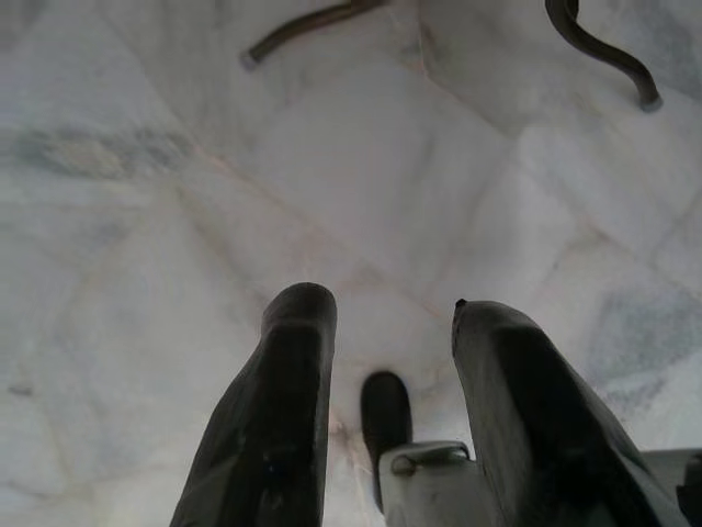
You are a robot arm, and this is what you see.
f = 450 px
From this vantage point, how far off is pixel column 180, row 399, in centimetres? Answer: 65 cm.
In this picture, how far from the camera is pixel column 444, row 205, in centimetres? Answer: 68 cm.
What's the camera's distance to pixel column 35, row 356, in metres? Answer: 0.65 m.
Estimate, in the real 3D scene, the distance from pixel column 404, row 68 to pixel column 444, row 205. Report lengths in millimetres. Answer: 234 mm.
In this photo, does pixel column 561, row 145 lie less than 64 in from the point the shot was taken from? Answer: Yes.
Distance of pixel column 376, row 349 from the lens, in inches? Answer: 26 in.
